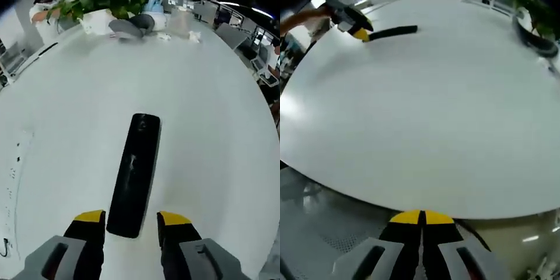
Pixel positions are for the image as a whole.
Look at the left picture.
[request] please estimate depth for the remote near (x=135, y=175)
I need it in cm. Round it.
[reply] roughly 14 cm
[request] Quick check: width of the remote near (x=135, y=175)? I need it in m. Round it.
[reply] roughly 0.04 m
